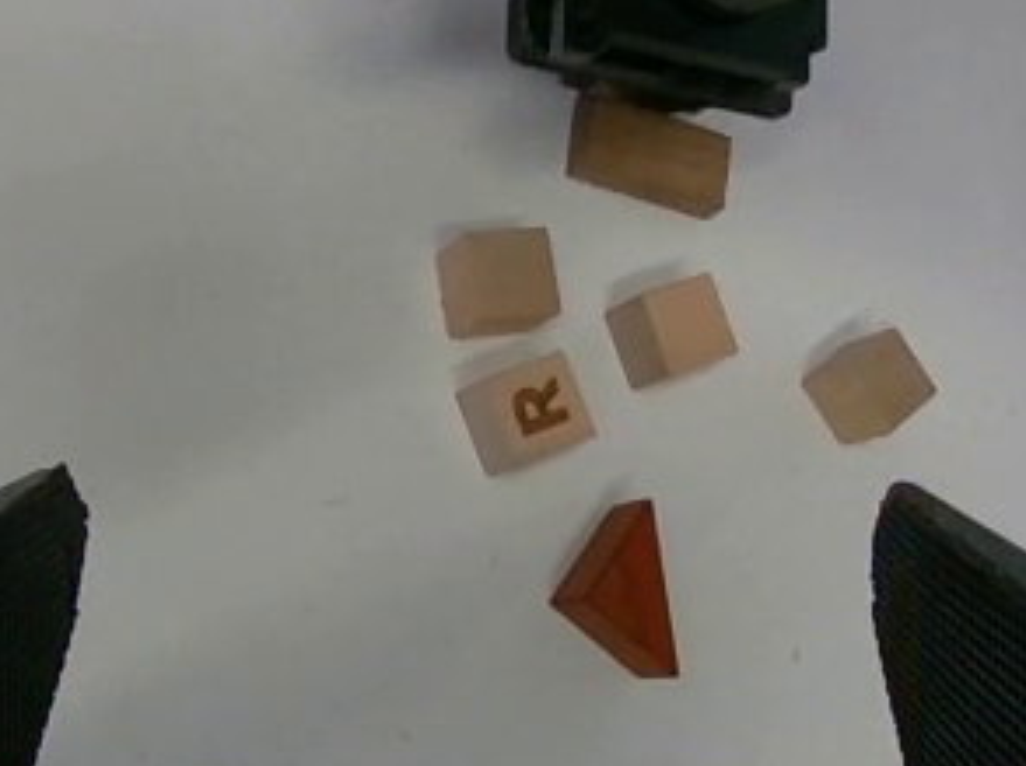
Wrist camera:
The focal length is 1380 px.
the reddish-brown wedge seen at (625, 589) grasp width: 35 millimetres
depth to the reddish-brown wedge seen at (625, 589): 441 millimetres
